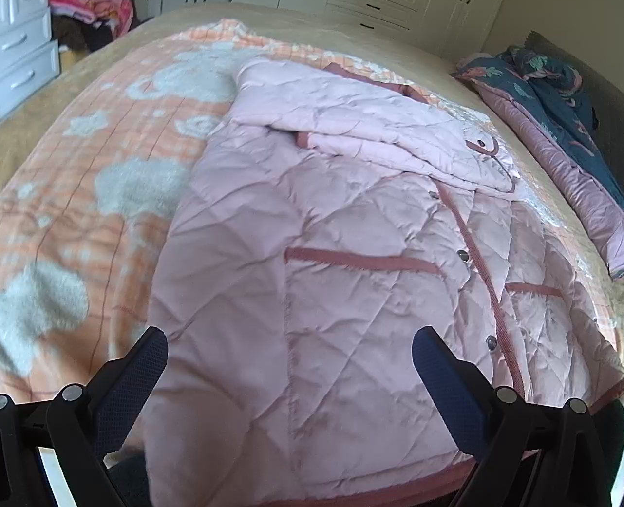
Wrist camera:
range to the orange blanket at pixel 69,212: 214 mm
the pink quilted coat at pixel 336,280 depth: 219 mm
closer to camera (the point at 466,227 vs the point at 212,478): the point at 212,478
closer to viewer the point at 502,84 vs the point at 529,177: the point at 529,177
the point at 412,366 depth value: 196 mm
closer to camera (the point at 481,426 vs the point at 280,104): the point at 481,426
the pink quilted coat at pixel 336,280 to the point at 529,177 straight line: 722 mm
